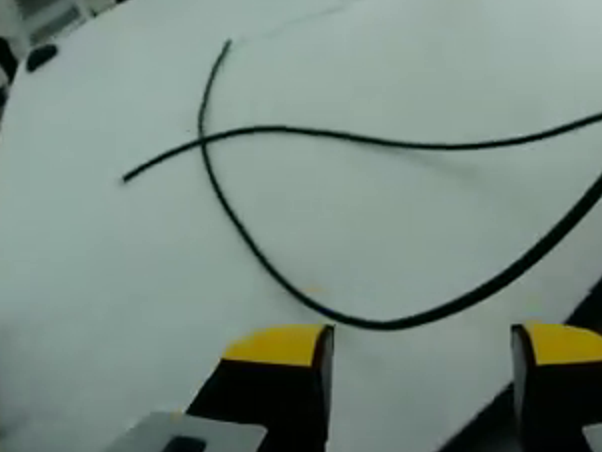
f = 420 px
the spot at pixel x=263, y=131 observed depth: 47.2 cm
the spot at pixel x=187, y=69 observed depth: 61.8 cm
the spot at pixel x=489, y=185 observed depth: 34.7 cm
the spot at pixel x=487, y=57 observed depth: 46.1 cm
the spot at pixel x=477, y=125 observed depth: 39.5 cm
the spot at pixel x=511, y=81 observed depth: 42.3 cm
